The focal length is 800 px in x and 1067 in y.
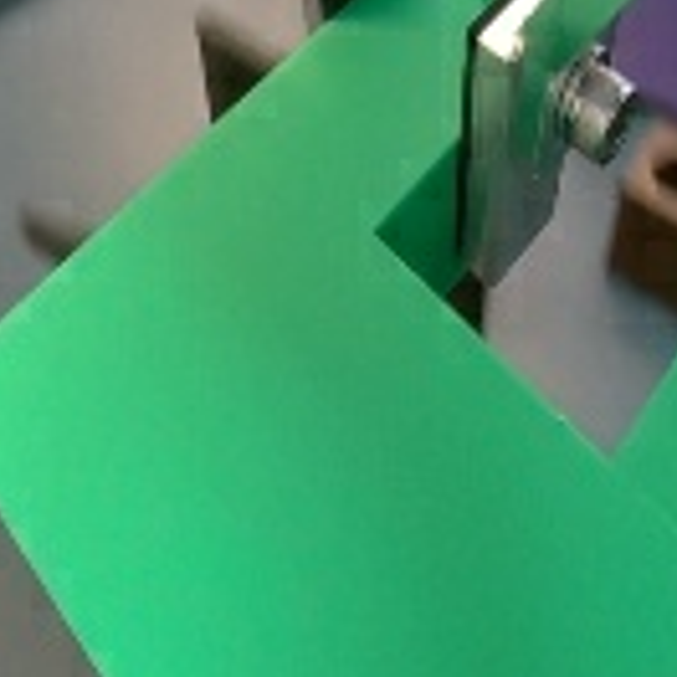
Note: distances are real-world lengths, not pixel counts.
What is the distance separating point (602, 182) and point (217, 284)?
22.4 cm

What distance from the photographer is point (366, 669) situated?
93mm

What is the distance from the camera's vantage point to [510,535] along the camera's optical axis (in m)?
0.097

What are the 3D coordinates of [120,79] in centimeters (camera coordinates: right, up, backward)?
(-9.4, 8.5, -35.2)

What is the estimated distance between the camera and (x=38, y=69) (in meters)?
0.360

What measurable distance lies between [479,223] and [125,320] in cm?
5.6

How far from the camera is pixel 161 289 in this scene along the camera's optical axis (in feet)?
0.386

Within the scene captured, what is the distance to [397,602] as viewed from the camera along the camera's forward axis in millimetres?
95

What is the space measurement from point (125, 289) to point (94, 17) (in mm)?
294

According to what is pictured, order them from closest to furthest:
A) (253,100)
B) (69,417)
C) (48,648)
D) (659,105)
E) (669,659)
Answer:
(669,659)
(69,417)
(253,100)
(48,648)
(659,105)

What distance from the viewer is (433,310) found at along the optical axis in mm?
112

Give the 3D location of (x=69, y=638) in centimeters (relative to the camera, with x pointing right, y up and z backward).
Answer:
(-7.3, -6.1, -22.1)

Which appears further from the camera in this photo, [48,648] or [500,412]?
[48,648]

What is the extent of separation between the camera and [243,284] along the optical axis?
117 millimetres

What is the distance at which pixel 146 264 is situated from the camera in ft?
0.393

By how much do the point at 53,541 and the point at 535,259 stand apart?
0.703ft

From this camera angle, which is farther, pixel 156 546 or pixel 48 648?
pixel 48 648

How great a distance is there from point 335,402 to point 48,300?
1.75 inches

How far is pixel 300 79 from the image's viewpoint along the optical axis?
0.439ft

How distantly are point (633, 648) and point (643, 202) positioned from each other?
7.33 inches

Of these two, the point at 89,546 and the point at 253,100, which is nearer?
the point at 89,546

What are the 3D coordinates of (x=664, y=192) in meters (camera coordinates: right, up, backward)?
(0.106, 0.036, -0.254)

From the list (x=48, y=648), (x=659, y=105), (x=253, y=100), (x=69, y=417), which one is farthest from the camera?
(x=659, y=105)
